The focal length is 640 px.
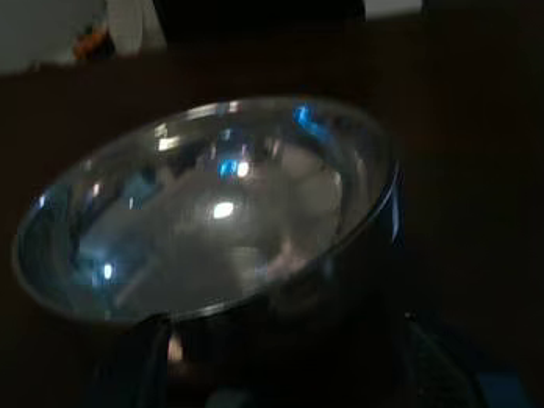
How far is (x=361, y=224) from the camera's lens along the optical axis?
0.759 feet

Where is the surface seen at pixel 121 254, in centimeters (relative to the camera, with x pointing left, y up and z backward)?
(7.6, -2.5, -31.2)

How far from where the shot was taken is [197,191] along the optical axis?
1.096 feet

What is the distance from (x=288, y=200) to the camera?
0.314 metres

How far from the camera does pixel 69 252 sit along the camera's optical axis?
0.977 ft

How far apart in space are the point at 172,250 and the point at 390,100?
0.215 meters

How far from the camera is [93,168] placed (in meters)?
0.321

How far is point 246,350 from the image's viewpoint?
220 millimetres

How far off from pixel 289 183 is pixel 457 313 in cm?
10.1

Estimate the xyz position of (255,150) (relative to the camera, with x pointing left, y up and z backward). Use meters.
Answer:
(0.009, 0.027, -0.331)

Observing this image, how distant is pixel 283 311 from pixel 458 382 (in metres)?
0.135

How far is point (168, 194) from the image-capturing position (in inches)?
13.15

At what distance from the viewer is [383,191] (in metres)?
0.246

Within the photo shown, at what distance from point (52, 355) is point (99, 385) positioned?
0.246 meters

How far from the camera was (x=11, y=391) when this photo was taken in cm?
28.9

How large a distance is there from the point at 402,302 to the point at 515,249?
0.062 m

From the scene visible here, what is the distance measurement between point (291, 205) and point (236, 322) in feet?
0.357

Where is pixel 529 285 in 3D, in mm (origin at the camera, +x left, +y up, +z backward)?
(-111, -36, -281)
